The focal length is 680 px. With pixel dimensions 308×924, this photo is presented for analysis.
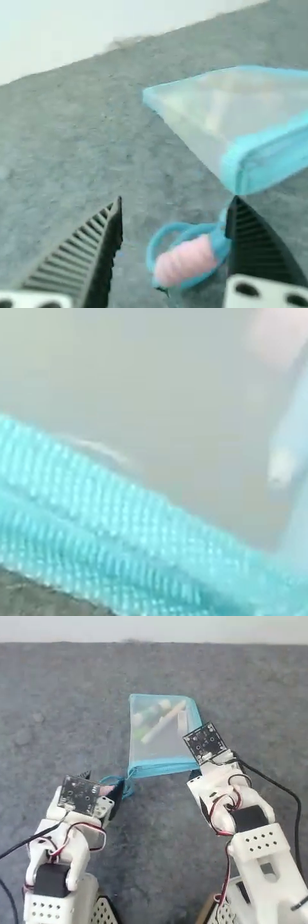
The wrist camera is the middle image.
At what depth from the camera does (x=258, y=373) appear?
227mm

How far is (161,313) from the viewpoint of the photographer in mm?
234

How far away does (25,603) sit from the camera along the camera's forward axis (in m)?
0.20

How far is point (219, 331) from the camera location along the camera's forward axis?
0.768ft

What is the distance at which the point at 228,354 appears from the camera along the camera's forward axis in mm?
230
